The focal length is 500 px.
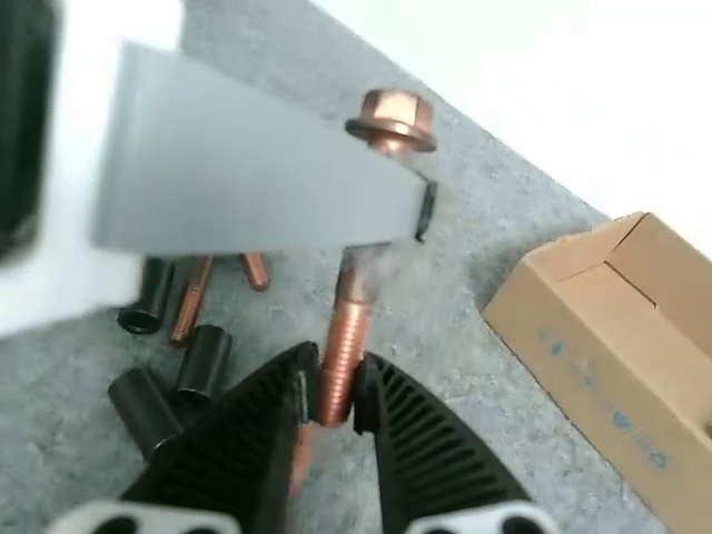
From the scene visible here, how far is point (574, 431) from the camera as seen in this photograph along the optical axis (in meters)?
0.26

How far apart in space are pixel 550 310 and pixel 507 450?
2.86 inches

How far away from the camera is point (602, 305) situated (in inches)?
13.64

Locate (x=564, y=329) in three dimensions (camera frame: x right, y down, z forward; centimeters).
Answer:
(9.9, 3.2, 25.5)

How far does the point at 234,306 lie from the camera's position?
0.808ft

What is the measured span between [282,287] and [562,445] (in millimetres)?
164

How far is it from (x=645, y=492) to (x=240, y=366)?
203 millimetres

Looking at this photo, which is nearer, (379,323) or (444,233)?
(379,323)

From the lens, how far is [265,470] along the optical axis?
8.5 cm

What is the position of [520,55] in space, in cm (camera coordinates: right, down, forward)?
(13.4, -19.0, 45.2)

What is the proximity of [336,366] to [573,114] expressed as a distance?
40.4 centimetres

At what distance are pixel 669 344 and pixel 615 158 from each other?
173mm

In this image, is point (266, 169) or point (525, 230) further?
point (525, 230)

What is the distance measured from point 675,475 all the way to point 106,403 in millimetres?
248

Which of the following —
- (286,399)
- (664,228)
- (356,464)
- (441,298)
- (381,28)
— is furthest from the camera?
(381,28)

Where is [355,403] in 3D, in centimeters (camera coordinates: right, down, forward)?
(-0.3, 3.2, 11.7)

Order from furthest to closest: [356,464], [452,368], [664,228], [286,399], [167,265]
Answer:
[664,228] > [452,368] > [167,265] > [356,464] > [286,399]

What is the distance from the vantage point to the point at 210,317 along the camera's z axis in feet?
0.78

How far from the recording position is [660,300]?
361 mm

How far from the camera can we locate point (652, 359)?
32.3cm

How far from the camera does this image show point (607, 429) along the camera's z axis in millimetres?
251

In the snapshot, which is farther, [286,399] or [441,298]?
[441,298]

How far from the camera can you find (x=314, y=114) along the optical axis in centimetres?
39.9
